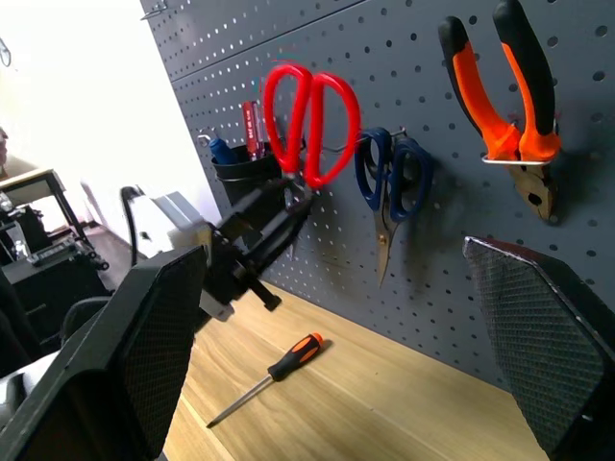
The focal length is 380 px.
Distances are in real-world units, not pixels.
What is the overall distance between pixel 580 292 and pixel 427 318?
1.265 ft

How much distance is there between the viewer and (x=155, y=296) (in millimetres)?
71

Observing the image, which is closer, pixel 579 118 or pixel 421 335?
pixel 579 118

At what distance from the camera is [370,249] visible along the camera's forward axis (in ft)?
1.504

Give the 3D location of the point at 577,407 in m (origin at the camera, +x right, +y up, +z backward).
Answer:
(0.047, -0.030, -0.063)

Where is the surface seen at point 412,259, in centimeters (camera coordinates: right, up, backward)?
(12.0, -3.3, -40.8)

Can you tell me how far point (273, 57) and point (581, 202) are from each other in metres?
0.339

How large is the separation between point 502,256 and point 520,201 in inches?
9.35

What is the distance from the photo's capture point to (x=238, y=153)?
46.5cm

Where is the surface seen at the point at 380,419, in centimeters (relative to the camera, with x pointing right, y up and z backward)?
(8.3, -20.0, -39.6)

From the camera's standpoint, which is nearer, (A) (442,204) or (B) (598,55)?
(B) (598,55)

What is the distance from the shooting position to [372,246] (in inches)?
17.87

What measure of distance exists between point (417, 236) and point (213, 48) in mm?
379

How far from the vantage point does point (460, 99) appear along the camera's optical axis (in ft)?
0.770

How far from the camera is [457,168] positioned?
0.315 meters

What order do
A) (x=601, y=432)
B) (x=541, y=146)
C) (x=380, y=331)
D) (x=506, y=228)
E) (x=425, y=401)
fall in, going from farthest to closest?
(x=380, y=331) > (x=425, y=401) > (x=506, y=228) > (x=541, y=146) > (x=601, y=432)

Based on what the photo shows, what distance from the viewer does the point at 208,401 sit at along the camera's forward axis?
1.630ft

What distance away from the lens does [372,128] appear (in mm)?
337

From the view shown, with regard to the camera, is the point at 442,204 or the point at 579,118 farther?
the point at 442,204

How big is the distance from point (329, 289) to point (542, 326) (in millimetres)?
510

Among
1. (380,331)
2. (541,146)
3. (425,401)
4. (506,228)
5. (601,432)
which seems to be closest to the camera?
(601,432)

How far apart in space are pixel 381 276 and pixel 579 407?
378 mm

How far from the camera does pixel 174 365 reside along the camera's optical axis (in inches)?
3.06
